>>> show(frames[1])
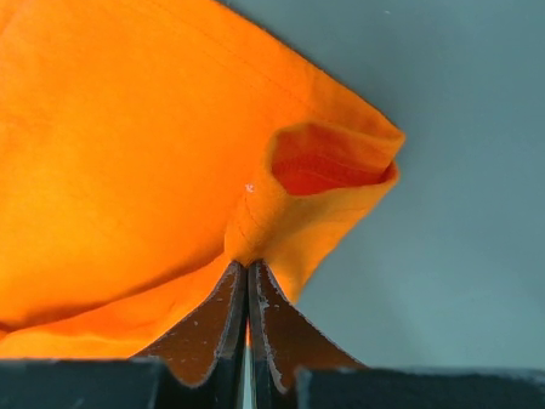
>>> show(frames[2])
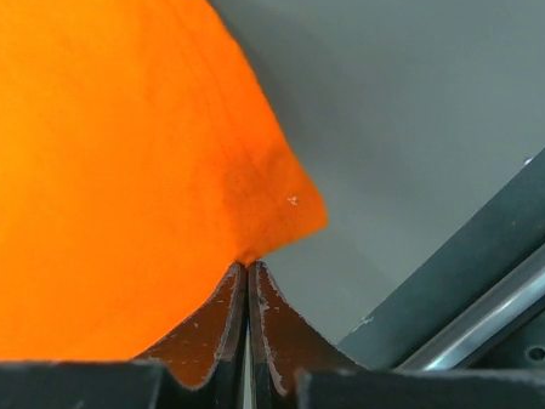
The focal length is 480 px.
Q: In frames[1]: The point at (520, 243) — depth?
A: 7.2 inches
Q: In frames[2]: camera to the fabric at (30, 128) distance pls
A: 10.6 inches
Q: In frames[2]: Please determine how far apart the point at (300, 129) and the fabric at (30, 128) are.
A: 6.2 inches
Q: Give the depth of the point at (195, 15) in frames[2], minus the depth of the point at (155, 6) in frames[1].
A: 1.3 inches
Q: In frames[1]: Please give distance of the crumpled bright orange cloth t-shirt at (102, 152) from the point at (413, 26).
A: 5.5 inches
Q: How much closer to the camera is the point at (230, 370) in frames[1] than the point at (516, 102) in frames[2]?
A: 5.1 inches
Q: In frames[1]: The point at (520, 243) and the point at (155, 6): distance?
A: 6.7 inches
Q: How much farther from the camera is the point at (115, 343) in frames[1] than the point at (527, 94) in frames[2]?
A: 1.8 inches
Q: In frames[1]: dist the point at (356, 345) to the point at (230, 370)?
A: 6.5 inches
